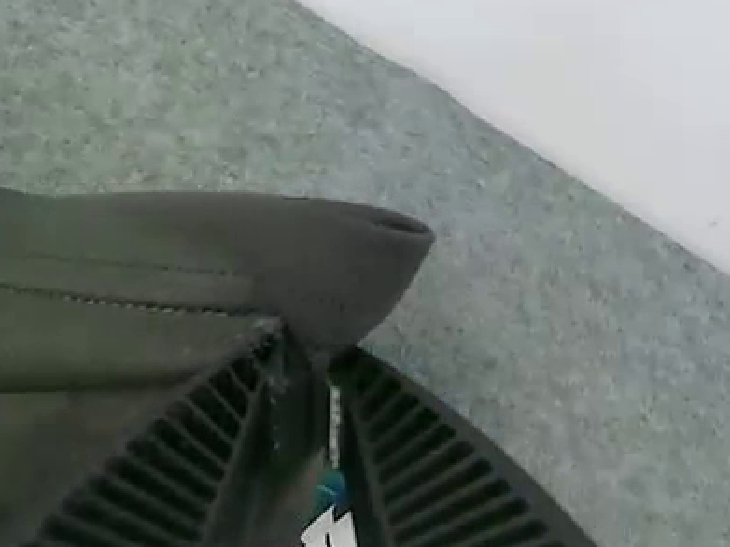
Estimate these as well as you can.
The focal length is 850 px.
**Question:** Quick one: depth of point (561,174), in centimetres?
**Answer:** 55.2 cm

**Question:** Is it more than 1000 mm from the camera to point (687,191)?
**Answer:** no

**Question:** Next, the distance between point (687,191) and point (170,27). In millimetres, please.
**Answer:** 336 mm

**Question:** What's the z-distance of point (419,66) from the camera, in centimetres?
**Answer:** 52.2 cm

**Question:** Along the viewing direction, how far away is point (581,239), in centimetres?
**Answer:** 53.9 cm

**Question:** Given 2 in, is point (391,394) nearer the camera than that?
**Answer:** no

